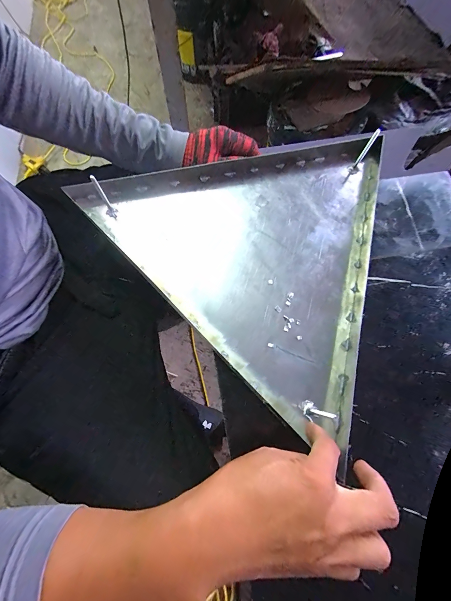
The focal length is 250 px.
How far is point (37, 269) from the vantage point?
328mm

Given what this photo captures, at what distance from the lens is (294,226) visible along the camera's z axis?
35.3 centimetres

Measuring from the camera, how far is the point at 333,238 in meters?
0.347

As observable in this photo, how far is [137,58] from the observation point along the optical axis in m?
1.356

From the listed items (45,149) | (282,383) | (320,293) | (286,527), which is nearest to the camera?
(286,527)

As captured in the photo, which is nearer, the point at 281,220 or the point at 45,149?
the point at 281,220

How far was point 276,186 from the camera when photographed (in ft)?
1.224

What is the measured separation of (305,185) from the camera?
0.377 m

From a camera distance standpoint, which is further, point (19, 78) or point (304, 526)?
point (19, 78)

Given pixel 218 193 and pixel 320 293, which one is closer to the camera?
pixel 320 293

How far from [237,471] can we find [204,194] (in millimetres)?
341

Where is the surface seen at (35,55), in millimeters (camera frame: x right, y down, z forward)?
(-227, -292, 299)

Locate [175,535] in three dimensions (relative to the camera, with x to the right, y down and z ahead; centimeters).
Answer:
(-3.2, 15.4, 16.4)

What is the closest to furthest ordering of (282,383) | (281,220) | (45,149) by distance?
1. (282,383)
2. (281,220)
3. (45,149)

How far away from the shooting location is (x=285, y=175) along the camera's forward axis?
381mm

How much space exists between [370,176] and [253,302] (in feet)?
0.905

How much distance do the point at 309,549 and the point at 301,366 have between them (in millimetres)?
158

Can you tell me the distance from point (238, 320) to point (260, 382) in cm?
7.6

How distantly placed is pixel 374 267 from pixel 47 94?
0.473 m

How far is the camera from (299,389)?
285mm

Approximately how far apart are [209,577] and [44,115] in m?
0.498

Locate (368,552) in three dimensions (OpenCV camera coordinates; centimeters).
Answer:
(10.1, 17.7, 17.6)

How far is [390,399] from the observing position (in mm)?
291
